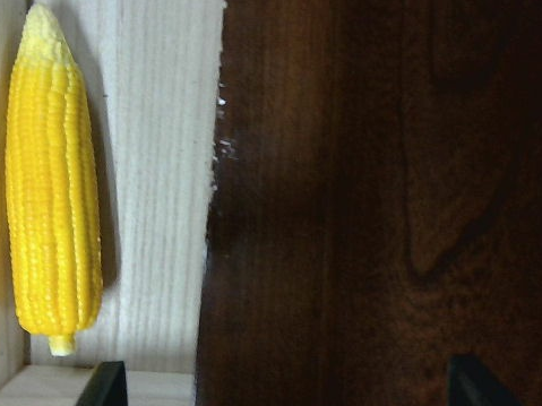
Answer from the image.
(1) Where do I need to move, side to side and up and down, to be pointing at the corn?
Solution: Move 11.6 centimetres left and 4.2 centimetres up to align with the corn.
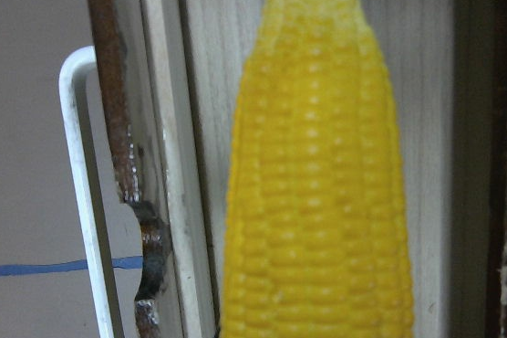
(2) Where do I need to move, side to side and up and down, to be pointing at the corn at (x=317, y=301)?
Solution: Move 0.0 centimetres right and 3.4 centimetres up to align with the corn.
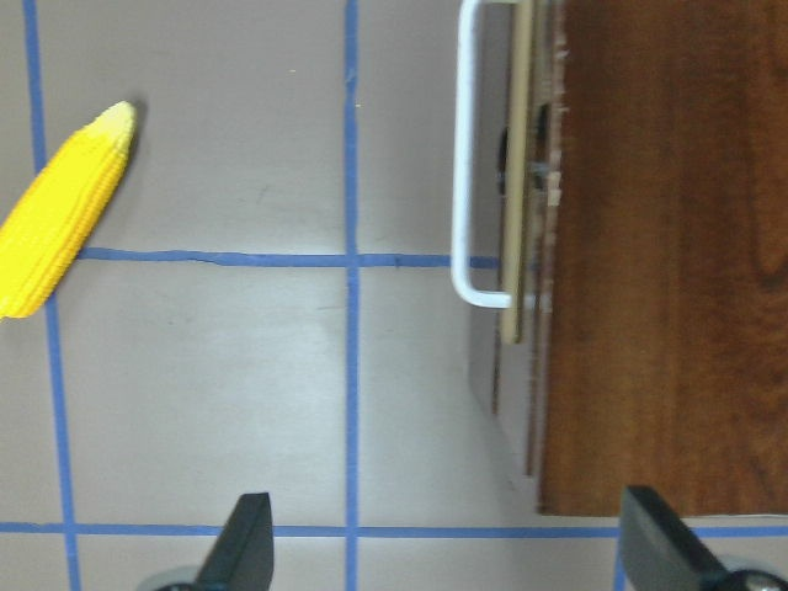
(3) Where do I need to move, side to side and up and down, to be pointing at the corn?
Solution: Move 26.0 centimetres left and 9.0 centimetres up to align with the corn.
